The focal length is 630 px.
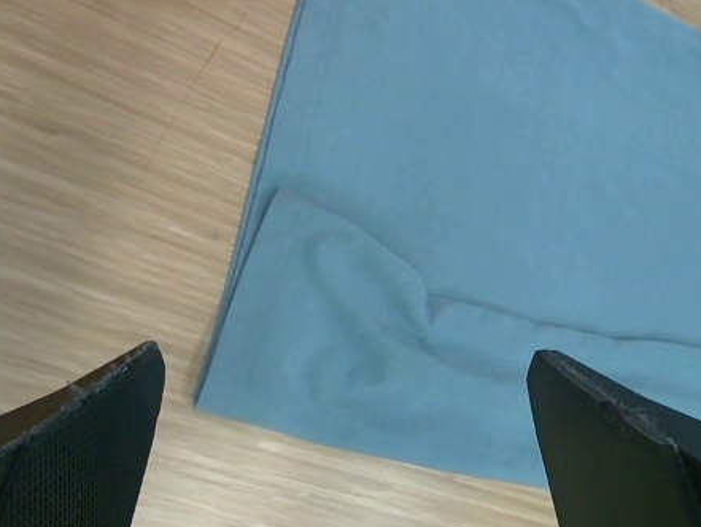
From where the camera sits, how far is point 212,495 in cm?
33.7

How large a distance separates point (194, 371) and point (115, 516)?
0.756 ft

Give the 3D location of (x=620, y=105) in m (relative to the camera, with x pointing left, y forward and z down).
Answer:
(-0.204, 0.467, -0.119)

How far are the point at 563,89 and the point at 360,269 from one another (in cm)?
20.9

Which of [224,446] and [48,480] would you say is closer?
[48,480]

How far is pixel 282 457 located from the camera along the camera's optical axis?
1.155ft

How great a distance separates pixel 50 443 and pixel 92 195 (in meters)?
0.272

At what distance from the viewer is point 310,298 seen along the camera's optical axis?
36.9 centimetres

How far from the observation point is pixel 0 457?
8.0 cm

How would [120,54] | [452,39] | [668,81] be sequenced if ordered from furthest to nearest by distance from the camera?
1. [668,81]
2. [452,39]
3. [120,54]

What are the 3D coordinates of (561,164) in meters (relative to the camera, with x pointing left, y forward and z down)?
(-0.150, 0.441, -0.070)

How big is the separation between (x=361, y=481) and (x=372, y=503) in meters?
0.015

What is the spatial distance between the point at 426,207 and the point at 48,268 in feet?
0.732

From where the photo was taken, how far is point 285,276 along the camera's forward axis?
0.366m

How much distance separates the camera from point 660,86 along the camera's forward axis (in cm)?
48.3

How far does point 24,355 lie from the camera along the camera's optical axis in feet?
1.042

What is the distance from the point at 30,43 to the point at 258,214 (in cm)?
15.0

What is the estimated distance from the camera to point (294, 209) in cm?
37.3

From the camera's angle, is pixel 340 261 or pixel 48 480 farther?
pixel 340 261

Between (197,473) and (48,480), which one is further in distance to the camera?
(197,473)

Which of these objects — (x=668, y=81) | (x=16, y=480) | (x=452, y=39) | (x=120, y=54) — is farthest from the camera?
(x=668, y=81)

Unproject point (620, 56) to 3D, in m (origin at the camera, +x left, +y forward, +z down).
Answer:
(-0.207, 0.474, -0.158)

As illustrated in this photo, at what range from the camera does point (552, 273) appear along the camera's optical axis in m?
0.427
